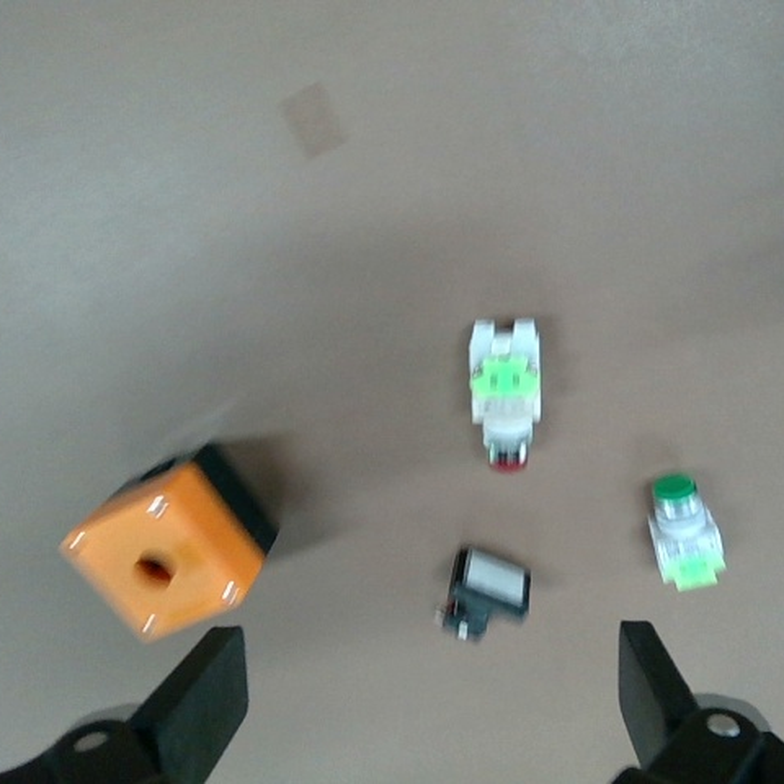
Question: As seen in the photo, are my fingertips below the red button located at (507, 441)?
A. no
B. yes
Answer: B. yes

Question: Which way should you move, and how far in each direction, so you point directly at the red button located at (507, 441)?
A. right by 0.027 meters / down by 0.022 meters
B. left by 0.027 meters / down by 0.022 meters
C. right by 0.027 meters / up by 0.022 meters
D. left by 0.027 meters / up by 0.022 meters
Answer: C. right by 0.027 meters / up by 0.022 meters

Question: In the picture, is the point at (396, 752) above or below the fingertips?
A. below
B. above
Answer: A. below

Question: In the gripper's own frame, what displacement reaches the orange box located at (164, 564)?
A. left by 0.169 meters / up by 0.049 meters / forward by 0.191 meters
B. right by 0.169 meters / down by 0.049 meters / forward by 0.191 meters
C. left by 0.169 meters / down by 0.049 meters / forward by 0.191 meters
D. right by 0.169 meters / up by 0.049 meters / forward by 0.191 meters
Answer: C. left by 0.169 meters / down by 0.049 meters / forward by 0.191 meters

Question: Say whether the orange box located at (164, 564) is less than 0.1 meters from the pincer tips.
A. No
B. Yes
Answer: A. No

